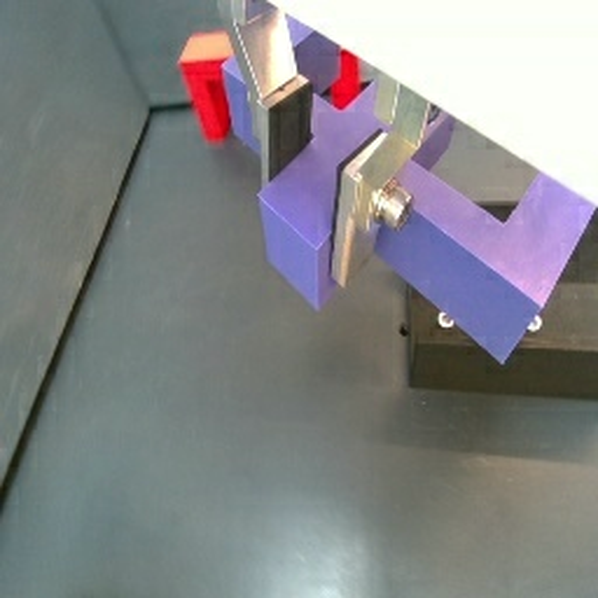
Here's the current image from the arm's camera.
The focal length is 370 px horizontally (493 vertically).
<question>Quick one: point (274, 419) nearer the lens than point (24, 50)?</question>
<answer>Yes.</answer>
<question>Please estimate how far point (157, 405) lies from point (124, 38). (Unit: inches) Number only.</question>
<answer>12.7</answer>
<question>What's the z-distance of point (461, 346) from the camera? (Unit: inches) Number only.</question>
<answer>7.6</answer>
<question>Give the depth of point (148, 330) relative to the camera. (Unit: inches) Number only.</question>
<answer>11.5</answer>
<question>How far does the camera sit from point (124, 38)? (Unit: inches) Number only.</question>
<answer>15.9</answer>
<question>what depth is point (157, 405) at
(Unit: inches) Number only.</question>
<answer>10.4</answer>
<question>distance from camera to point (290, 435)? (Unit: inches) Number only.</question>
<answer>9.3</answer>
